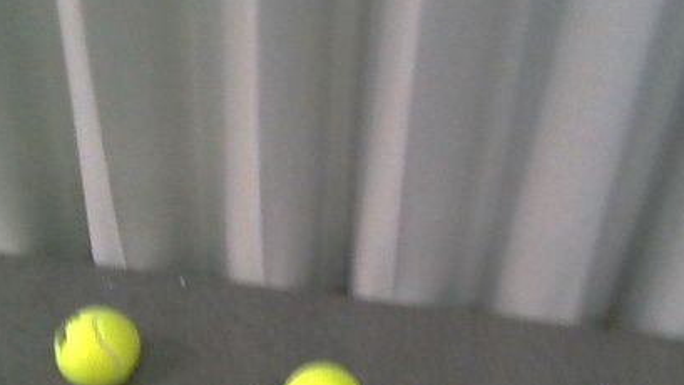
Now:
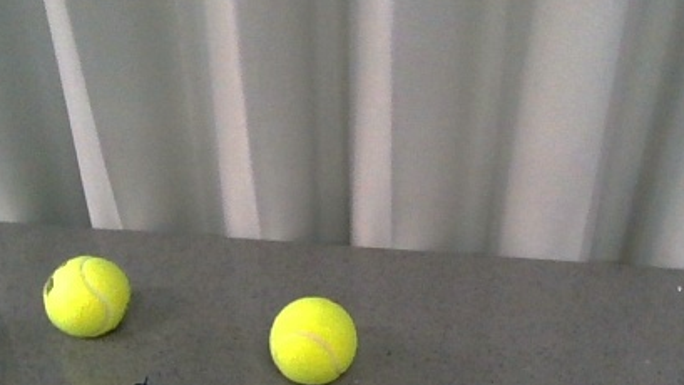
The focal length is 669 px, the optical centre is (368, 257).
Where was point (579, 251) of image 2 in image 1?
[573, 312]
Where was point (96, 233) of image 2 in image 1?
[99, 270]
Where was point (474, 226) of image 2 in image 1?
[472, 282]
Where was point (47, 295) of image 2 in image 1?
[59, 346]
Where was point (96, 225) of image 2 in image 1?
[98, 261]
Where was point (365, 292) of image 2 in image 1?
[367, 348]
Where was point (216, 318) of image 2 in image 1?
[222, 372]
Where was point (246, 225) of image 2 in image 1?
[250, 268]
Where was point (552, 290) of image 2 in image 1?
[546, 353]
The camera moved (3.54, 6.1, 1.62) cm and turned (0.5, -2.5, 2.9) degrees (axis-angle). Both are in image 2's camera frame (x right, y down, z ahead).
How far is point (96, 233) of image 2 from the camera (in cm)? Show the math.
Match in image 1: (99, 270)
Lens distortion: small
Corrected for the turn = (99, 270) rotated by (-0.5, 2.5, -2.9) degrees = (133, 288)
Parallax in y = 288 - 233 = 55 px
Pixels from centre = 288 - 257 = 31 px
Depth = (focal length * move down - pixels from centre * move ahead) / parallax = (669 * 6.1 - 31 * 1.62) / 55 = (4080.9 - 50.22) / 55 = 4030.68 / 55 = 73.3 cm
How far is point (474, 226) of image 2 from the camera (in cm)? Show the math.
Match in image 1: (472, 282)
Lens distortion: small
Corrected for the turn = (472, 282) rotated by (-0.5, 2.5, -2.9) degrees = (503, 282)
Parallax in y = 282 - 226 = 56 px
Pixels from centre = 282 - 257 = 25 px
Depth = (focal length * move down - pixels from centre * move ahead) / parallax = (669 * 6.1 - 25 * 1.62) / 56 = (4080.9 - 40.5) / 56 = 4040.4 / 56 = 72.2 cm
